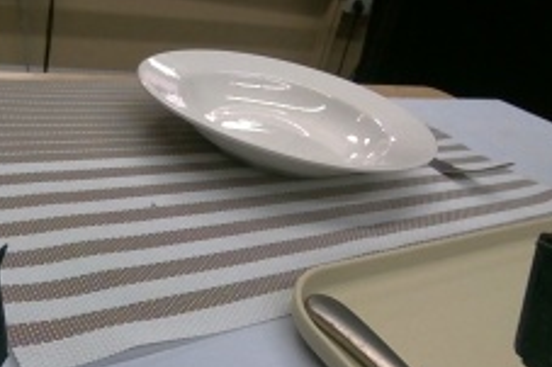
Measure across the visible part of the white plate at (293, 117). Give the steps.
True span ≈ 19.7 cm
Edges: (139, 75), (432, 159)
Span in pixels = √((432 − 139)² + (159 − 75)²) = 305 px
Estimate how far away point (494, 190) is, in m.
0.408
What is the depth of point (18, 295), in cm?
20.2
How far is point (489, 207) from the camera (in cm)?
37.9
